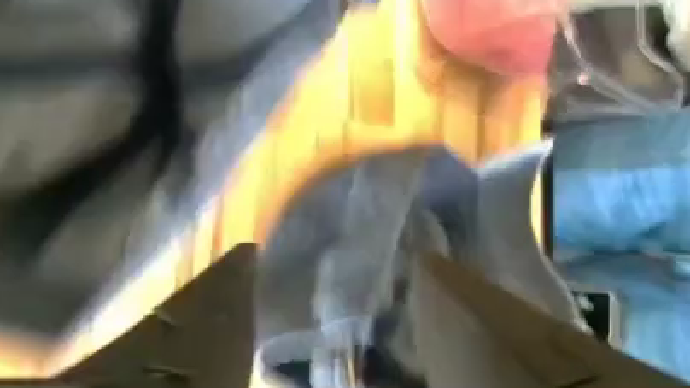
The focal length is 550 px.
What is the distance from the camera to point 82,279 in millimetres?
212

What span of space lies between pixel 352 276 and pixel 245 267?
5.06 inches

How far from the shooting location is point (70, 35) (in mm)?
212

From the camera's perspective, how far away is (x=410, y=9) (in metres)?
0.36

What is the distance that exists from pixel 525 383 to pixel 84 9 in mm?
219

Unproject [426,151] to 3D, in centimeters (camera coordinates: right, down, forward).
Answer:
(3.7, -2.0, 26.4)

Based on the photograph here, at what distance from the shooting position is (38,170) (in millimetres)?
201

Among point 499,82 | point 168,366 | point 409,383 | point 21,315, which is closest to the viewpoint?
point 168,366

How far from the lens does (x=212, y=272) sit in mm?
90

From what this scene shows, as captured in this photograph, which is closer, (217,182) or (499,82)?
(217,182)

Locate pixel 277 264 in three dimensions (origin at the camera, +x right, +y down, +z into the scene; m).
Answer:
(-0.032, 0.032, 0.253)

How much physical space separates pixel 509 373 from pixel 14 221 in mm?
190

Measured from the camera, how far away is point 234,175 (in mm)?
264

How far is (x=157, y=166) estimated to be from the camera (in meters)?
0.24

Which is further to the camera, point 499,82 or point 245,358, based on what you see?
point 499,82

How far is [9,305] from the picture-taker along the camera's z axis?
193 millimetres

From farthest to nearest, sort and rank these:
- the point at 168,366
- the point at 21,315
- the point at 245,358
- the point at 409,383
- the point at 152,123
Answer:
1. the point at 409,383
2. the point at 152,123
3. the point at 21,315
4. the point at 245,358
5. the point at 168,366

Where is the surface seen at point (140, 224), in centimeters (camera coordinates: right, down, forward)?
(-8.8, 1.3, 23.0)

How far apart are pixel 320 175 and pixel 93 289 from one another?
0.437ft

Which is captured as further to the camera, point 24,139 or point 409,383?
point 409,383

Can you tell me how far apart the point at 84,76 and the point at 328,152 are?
0.446ft

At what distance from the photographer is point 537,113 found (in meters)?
0.47

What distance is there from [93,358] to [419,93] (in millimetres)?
326
